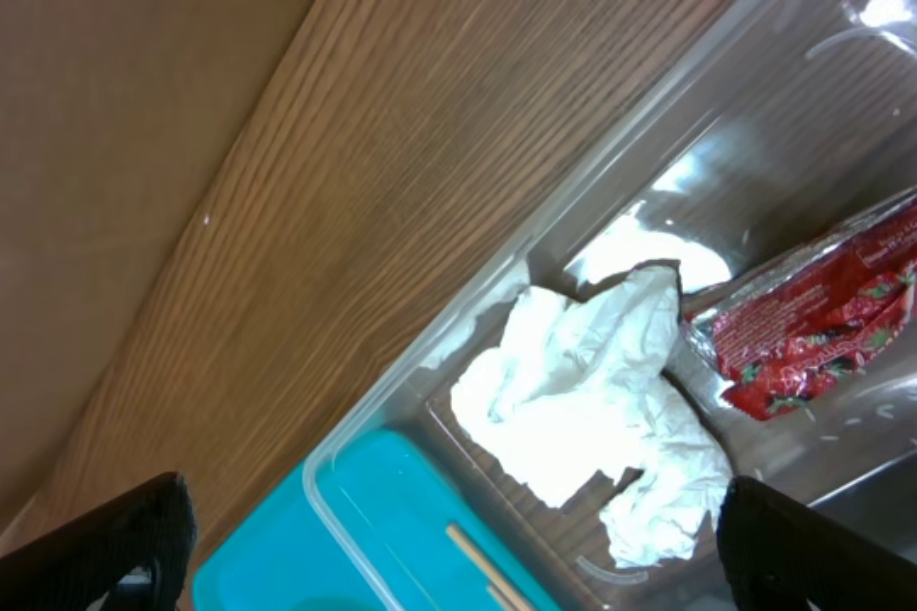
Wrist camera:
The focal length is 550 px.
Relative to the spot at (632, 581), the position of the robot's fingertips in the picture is higher.
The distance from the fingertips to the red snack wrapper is 18.6 centimeters.
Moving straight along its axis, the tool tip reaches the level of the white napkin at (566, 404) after 14.5 centimeters.
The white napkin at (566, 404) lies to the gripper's right.
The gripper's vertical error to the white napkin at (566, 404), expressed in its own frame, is 8.0 centimeters down.
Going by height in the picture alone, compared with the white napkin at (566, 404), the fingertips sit lower.
